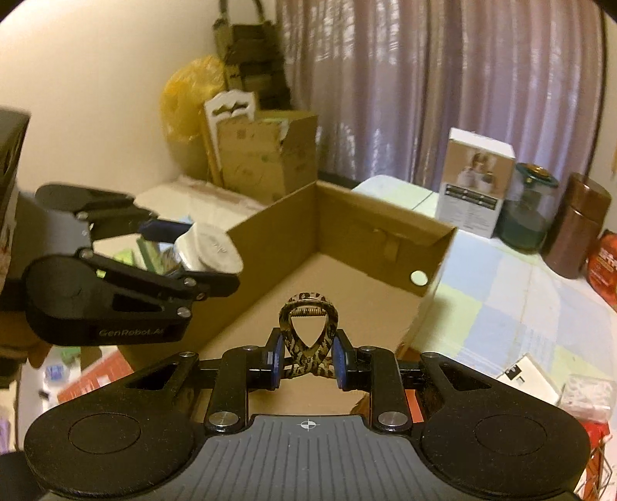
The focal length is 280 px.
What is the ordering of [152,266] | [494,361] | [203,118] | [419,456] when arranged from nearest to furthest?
1. [419,456]
2. [494,361]
3. [152,266]
4. [203,118]

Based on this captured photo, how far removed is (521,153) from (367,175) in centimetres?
94.0

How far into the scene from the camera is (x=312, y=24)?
4.165 ft

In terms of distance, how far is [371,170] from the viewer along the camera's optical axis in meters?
1.649

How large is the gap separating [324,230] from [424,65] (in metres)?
1.231

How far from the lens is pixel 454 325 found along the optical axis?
354 mm

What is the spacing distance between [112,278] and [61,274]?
0.097 feet

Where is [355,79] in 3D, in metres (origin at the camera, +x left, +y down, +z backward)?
(-0.269, -1.040, -1.352)

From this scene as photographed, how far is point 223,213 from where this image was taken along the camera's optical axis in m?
1.143

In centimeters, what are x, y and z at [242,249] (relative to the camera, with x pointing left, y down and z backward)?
(7.7, -2.0, -33.8)

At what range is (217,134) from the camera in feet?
3.928

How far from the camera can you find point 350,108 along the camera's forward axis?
147.7 cm

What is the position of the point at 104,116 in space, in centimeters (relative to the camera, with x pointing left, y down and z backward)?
(98.1, -72.8, -99.9)

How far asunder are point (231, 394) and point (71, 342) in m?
0.092

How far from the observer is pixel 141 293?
0.429 feet

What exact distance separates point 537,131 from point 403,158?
0.768 meters

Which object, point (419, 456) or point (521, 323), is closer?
point (419, 456)

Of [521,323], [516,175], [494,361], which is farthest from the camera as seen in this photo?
[516,175]

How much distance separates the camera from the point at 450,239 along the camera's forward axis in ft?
0.961

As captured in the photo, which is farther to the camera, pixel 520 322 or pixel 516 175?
pixel 516 175

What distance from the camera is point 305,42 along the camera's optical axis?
1.390m

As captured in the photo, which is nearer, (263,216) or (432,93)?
(263,216)

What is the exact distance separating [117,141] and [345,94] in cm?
126.9
